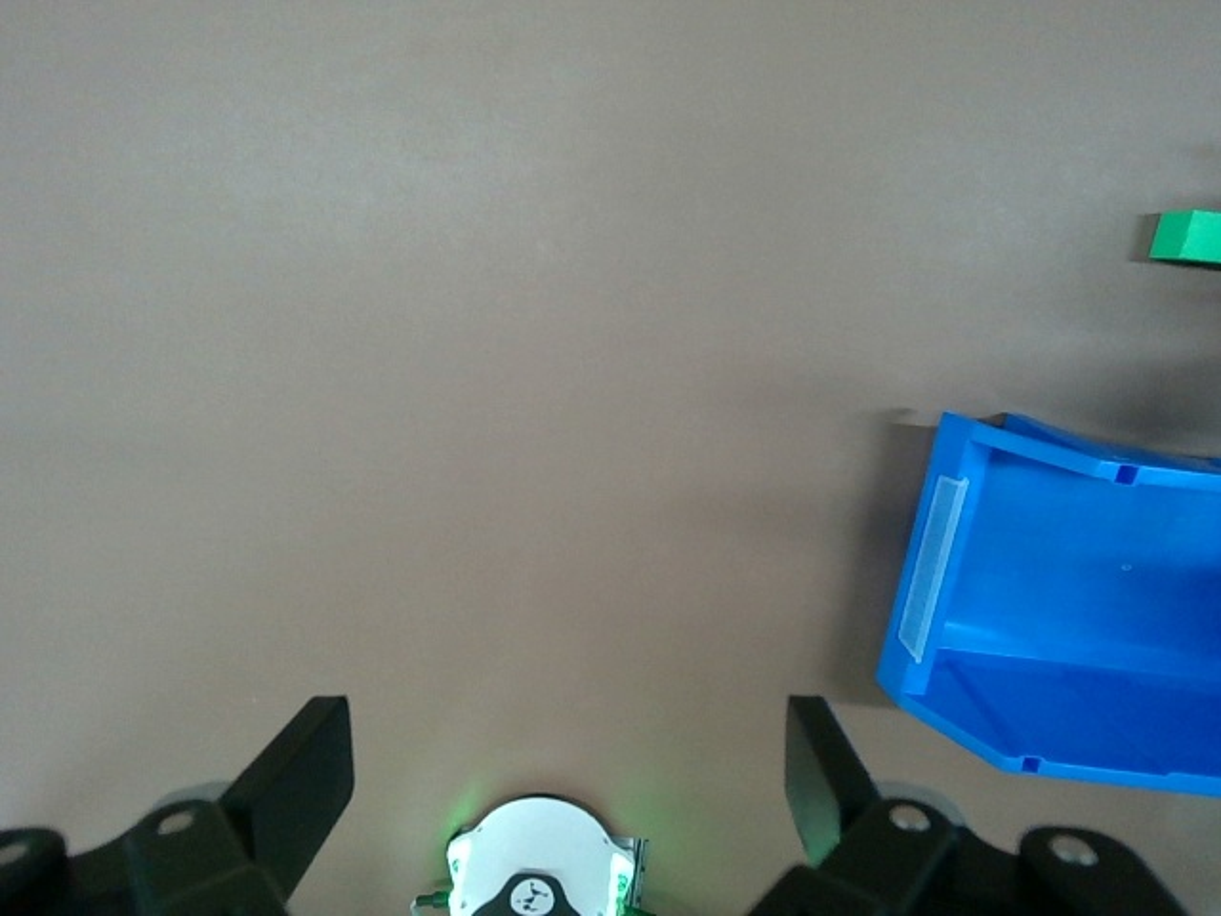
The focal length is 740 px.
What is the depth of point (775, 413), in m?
0.63
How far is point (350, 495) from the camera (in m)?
0.66
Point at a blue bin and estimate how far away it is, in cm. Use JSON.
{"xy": [1054, 640], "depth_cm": 68.1}
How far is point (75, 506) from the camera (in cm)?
67.4
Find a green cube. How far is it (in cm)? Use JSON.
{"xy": [1189, 233], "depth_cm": 55.4}
